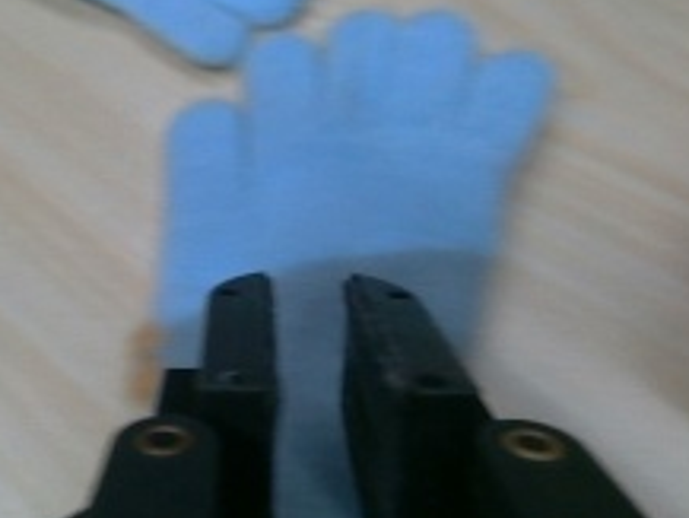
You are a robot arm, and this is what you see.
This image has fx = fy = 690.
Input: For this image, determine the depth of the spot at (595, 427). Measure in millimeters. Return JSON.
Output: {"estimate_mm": 145}
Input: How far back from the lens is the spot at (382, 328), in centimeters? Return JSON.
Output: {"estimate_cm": 8.9}
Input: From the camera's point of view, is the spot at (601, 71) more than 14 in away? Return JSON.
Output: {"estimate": false}
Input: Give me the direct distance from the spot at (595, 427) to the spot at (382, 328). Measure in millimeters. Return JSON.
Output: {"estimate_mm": 76}
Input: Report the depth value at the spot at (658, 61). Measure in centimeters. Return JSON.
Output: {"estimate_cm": 18.4}
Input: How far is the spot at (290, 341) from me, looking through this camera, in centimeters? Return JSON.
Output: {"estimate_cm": 13.9}
